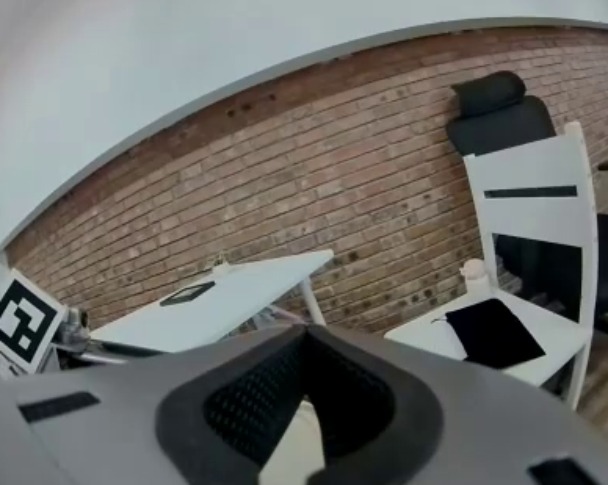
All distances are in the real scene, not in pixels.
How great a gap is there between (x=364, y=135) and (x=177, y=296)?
900 millimetres

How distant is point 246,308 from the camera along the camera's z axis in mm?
421

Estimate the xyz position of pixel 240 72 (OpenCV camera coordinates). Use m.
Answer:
(-0.246, -0.632, 0.742)

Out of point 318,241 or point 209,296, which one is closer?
point 209,296

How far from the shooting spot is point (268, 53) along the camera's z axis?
2.366 feet

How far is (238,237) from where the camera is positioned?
990mm

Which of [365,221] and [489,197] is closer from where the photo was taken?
[489,197]

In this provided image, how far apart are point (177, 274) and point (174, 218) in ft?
0.86

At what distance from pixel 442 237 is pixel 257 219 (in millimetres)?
793

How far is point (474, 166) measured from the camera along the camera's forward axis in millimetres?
560

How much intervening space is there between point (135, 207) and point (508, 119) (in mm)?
1692

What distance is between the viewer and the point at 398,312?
1.00 m

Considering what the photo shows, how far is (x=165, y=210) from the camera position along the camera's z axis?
99.5 centimetres

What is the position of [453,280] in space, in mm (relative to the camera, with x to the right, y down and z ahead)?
(669, 186, 959)

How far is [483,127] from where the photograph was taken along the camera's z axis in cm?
71.0

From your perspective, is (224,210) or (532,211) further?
(224,210)

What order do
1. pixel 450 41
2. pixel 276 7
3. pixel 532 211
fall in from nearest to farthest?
pixel 532 211 < pixel 276 7 < pixel 450 41

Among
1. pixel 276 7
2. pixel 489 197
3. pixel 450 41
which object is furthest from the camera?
pixel 450 41

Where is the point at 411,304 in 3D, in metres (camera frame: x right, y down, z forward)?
(0.472, 0.283, 0.991)

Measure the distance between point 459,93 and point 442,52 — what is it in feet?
0.94

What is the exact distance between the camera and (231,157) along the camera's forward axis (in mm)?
934

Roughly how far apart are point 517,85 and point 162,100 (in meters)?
1.47

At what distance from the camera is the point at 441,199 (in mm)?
902
